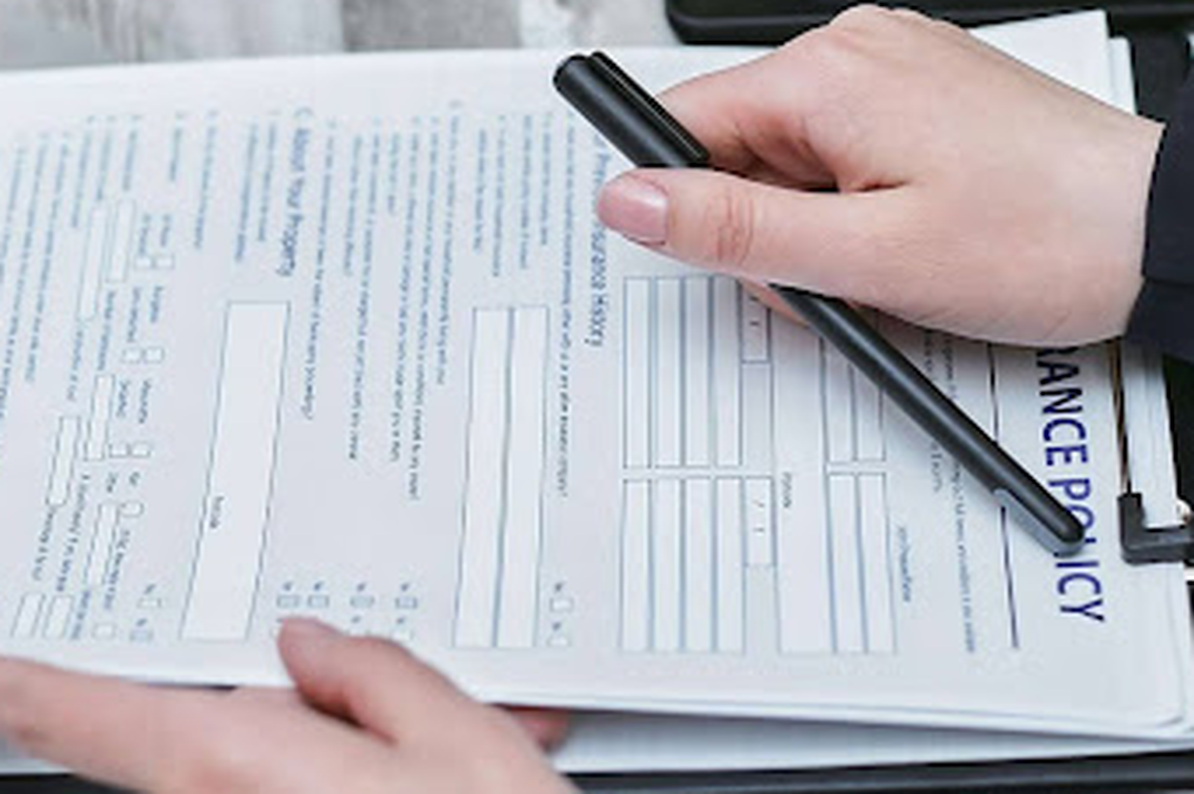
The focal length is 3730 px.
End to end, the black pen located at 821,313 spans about 5.4 inches.
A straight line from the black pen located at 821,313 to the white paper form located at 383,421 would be 3.5 inches long.
